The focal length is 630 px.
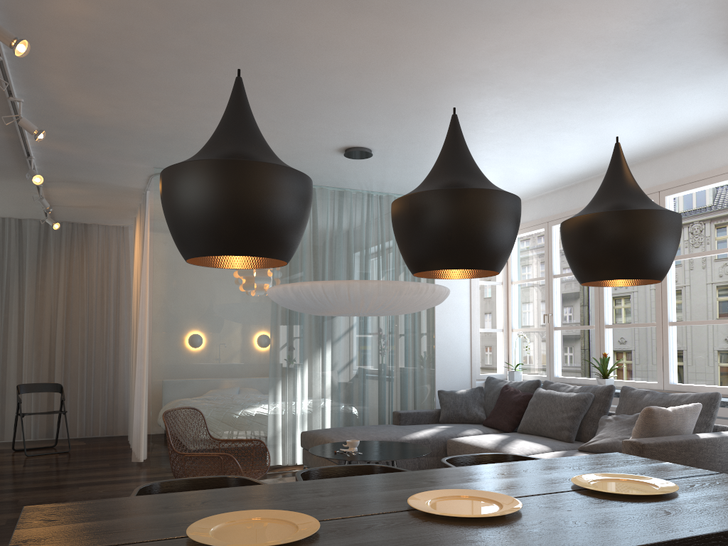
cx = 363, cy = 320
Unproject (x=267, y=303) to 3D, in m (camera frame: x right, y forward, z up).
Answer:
(-0.91, 5.97, 0.16)

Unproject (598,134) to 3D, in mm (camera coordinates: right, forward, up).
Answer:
(1779, 4761, 1405)

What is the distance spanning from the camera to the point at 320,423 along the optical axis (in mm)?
6133

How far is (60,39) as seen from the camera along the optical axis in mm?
3281

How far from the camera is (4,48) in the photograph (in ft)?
11.1

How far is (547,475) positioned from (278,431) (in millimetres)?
3855

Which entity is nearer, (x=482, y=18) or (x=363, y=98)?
(x=482, y=18)

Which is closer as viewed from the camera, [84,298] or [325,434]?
[325,434]

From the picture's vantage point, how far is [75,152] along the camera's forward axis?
5.17 m

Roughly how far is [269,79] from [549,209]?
3679 mm

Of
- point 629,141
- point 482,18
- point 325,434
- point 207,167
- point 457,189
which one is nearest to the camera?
point 207,167

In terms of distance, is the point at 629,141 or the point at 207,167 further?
the point at 629,141

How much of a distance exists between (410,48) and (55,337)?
6315 mm

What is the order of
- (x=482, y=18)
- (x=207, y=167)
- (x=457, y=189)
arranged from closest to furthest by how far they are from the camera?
(x=207, y=167), (x=457, y=189), (x=482, y=18)

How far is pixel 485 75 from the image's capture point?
3726 millimetres

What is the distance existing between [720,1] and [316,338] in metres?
4.20

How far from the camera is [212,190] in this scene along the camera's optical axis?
1529mm

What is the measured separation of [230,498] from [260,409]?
3.85 m

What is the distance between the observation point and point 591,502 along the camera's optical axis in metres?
2.02

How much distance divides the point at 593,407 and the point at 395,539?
3769mm

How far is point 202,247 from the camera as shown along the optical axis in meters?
1.59

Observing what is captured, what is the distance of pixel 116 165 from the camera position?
5.54 metres

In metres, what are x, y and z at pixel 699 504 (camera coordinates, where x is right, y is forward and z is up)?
(1.07, 2.00, -0.59)
